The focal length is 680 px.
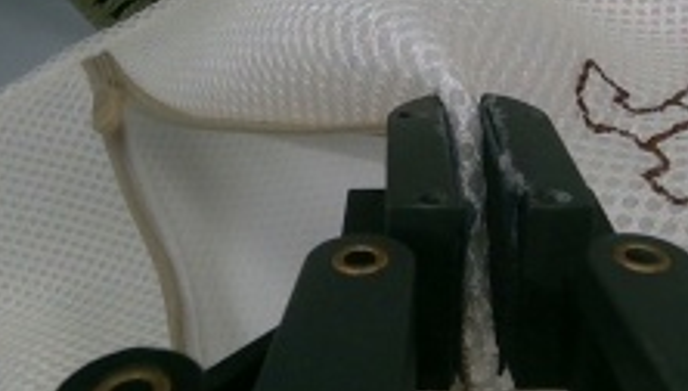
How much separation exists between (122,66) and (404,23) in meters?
0.102

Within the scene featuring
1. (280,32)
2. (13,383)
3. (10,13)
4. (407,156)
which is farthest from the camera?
(10,13)

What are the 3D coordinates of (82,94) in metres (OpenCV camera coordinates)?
(-0.078, -0.031, 0.210)

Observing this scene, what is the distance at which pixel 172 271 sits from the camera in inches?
7.89

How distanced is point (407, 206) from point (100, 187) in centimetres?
14.9

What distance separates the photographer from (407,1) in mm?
151

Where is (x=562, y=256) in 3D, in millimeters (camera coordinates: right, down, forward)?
(26, 7, 78)

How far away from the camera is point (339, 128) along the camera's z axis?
0.533ft

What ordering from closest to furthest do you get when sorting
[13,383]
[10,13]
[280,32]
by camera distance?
[280,32], [13,383], [10,13]

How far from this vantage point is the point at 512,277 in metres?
0.082

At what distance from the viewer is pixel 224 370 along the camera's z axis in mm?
68

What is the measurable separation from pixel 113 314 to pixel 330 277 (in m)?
0.145

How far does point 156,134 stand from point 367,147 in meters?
0.071

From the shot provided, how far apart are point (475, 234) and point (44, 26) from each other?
30.1 centimetres

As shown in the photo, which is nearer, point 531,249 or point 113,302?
point 531,249

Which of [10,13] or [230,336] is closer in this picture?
[230,336]

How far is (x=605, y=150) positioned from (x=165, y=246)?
125 mm

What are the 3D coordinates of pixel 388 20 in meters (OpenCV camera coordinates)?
(0.010, -0.037, 0.140)

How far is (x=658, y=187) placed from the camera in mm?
157

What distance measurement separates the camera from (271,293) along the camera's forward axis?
0.616 ft

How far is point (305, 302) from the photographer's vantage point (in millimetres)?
68

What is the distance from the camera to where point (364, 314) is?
0.066m

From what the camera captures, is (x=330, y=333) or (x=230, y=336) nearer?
(x=330, y=333)
